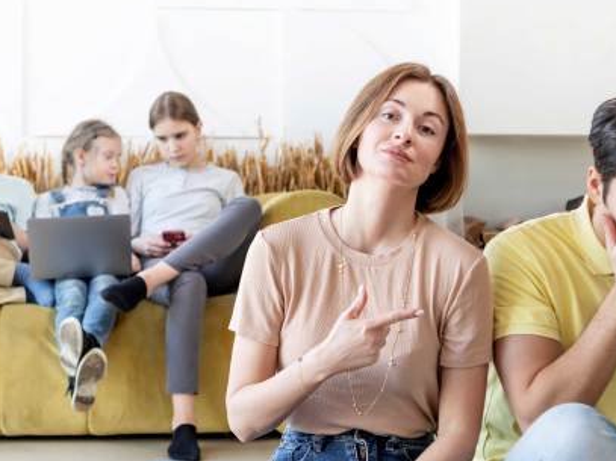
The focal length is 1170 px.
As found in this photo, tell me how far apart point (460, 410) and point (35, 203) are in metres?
2.78

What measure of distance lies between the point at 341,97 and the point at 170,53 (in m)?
0.73

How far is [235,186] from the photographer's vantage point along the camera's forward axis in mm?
4281

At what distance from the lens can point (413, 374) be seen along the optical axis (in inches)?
69.2

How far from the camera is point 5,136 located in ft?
15.6

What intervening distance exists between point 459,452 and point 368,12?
348 centimetres

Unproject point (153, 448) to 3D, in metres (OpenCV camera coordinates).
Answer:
(-0.46, 0.65, 3.49)

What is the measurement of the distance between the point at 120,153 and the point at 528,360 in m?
2.75

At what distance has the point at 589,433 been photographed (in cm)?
156

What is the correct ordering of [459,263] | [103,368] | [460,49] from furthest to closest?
[460,49]
[103,368]
[459,263]

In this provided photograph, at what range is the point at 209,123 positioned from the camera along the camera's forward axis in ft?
16.0

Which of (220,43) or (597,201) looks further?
(220,43)

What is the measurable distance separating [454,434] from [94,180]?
2.72 meters

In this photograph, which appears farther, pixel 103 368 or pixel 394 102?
pixel 103 368

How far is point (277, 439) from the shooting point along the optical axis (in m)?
3.58

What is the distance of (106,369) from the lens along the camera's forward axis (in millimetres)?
3553

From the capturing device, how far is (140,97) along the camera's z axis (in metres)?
4.83

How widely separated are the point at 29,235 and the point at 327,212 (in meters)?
1.91

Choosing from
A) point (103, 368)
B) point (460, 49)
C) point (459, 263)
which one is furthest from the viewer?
point (460, 49)

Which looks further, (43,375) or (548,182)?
(548,182)

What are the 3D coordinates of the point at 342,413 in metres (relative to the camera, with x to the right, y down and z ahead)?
(0.05, 0.28, 1.75)

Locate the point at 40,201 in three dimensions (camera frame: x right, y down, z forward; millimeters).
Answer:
(-947, -101, 4149)

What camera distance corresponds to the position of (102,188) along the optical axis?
423cm
